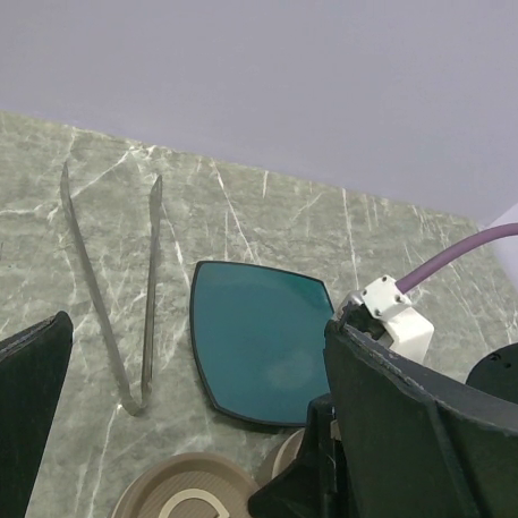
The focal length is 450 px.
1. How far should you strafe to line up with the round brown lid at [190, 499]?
10 millimeters to the left
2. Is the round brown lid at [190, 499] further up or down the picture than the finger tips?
down
